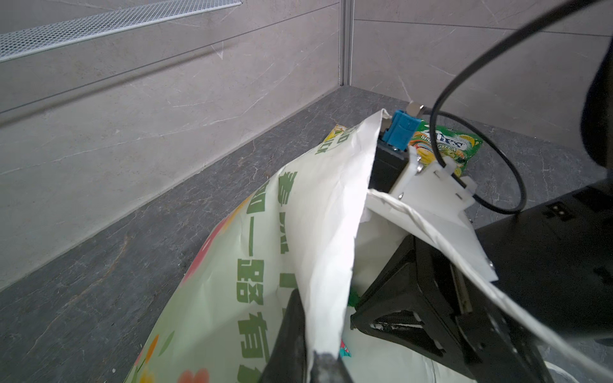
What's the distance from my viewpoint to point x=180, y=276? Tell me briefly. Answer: The camera is separated from point x=180, y=276 by 35 centimeters.
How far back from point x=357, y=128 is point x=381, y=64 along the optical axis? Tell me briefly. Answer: With point x=357, y=128 set to zero depth, point x=381, y=64 sits at 60 centimeters.
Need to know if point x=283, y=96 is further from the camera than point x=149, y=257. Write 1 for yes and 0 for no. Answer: 1
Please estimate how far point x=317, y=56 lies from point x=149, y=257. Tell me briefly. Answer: Between point x=317, y=56 and point x=149, y=257, the distance is 67 centimeters.
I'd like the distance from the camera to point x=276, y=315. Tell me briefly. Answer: From where the picture was taken, point x=276, y=315 is about 11 centimeters away.
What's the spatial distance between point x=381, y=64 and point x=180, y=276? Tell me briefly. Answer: The estimated distance from point x=180, y=276 to point x=381, y=64 is 78 centimeters.
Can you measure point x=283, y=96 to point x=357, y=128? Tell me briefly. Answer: The Euclidean distance from point x=283, y=96 to point x=357, y=128 measures 59 centimeters.
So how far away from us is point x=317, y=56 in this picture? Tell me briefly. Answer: Point x=317, y=56 sits 70 centimeters from the camera.
